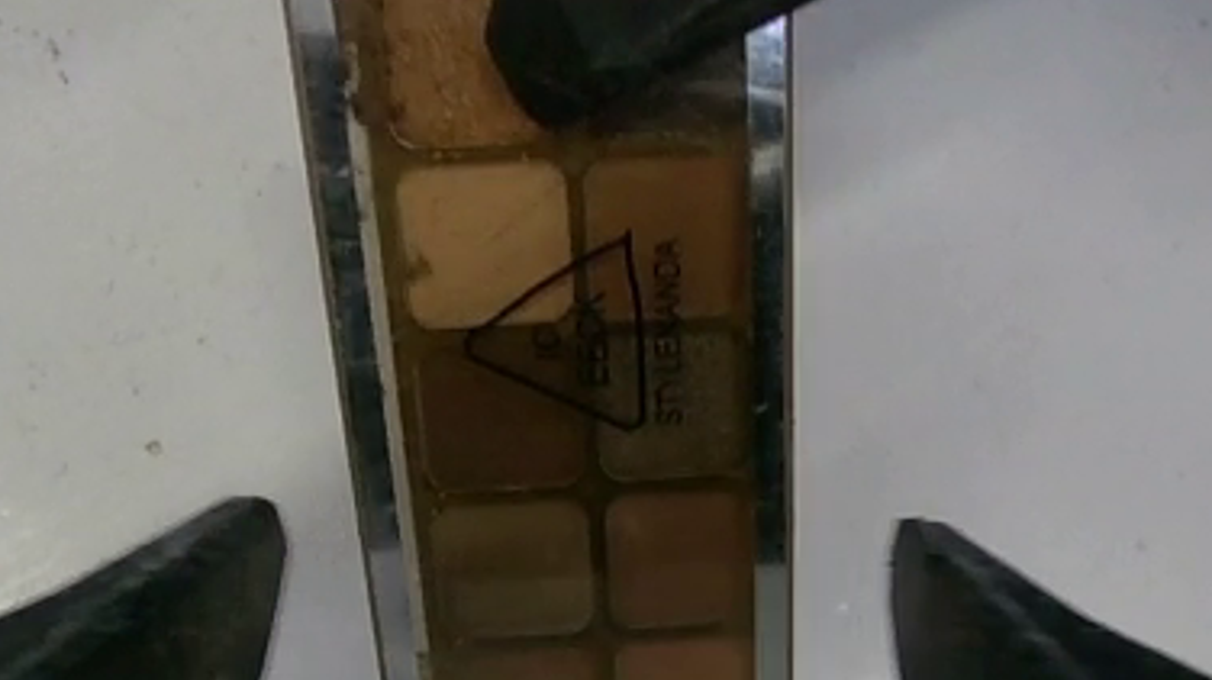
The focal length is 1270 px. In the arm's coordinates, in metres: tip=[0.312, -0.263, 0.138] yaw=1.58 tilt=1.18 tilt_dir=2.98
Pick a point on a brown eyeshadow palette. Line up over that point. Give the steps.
Brown eyeshadow palette: at (552, 301)
Spot straight below the gripper: (577, 543)
Offset right in the image ≈ -0.009 m
Offset up in the image ≈ 0.023 m
Image right, in the arm's axes = (cos(yaw), sin(yaw)) = (cos(1.58), sin(1.58)) = (-0.009, 1.000)
Image up, in the arm's axes = (-sin(yaw), cos(yaw)) = (-1.000, -0.009)
Move = offset right * image right + offset up * image up = -0.009 * (-0.009, 1.000) + 0.023 * (-1.000, -0.009) = (-0.023, -0.009) m
New position = tip + move = (0.312, -0.263) + (-0.023, -0.009) = (0.289, -0.272) m
Distance to move = sqrt((-0.023)^2 + (-0.009)^2) = 0.025 m
Lined up before moving (within 0.02 m)? 0.025 >= 0.02, so no
